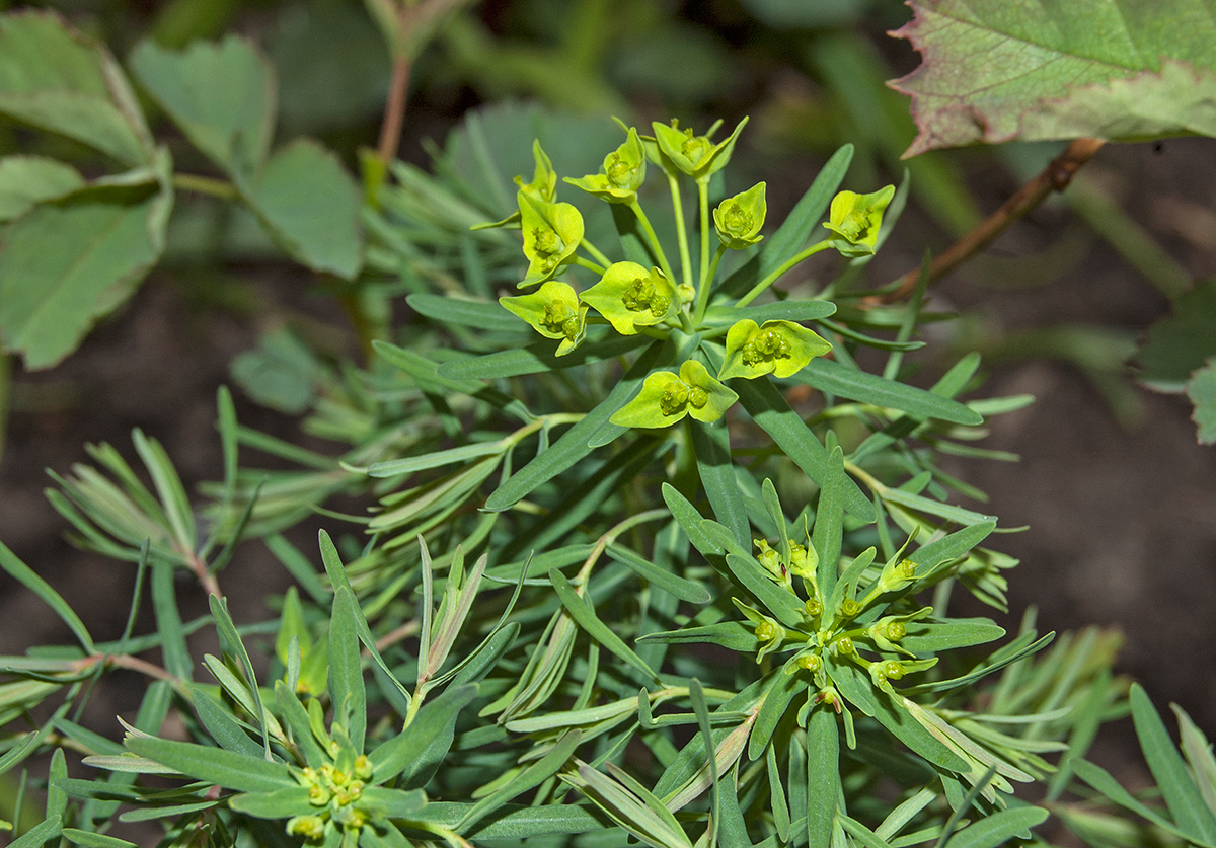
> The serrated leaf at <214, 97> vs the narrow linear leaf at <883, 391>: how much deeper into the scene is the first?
The serrated leaf at <214, 97> is 3 inches farther back.
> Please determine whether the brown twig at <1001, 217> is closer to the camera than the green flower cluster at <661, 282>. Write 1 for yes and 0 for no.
0
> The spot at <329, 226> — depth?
Estimated at 7 inches.
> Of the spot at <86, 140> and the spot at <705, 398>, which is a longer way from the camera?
My answer is the spot at <86, 140>.
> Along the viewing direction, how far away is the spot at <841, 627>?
Somewhere near 4 inches.
